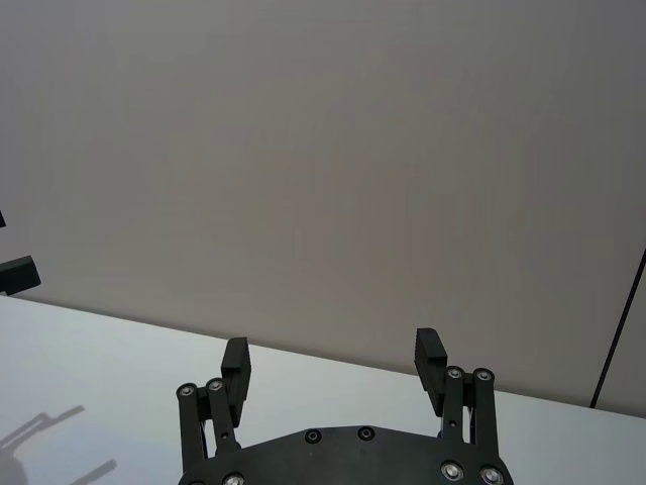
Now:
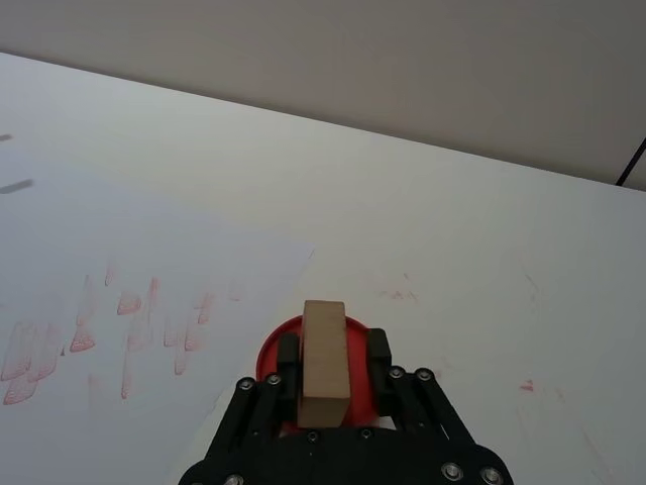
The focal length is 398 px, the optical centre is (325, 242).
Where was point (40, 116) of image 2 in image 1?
[96, 387]
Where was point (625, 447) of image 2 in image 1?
out of view
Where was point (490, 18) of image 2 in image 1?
[463, 294]
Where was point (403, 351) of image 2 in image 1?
out of view
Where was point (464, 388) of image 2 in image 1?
out of view
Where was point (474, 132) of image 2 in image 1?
[464, 368]
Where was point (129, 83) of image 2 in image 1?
[168, 339]
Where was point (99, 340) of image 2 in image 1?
out of view
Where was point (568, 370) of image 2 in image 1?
out of view
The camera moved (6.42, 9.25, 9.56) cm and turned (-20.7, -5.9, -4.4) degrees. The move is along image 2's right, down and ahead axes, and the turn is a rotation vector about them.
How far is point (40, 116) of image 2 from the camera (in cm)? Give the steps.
In image 1: (96, 387)
Lens distortion: small
With the camera's turn undone = (96, 387) rotated by (20.7, 5.9, 4.4) degrees = (154, 220)
Parallax in x = 154 - 40 = 114 px
Pixels from centre = 154 - 325 = -171 px
Depth = (focal length × move right - pixels from centre × move ahead) / parallax = (398 × 6.42 - (-171) × 9.56) / 114 = (2555.16 - (-1634.76)) / 114 = 4189.92 / 114 = 36.8 cm
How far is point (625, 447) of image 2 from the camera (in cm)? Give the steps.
In image 1: out of view, so can't triangulate
Estimated depth ≈ 19.5 cm
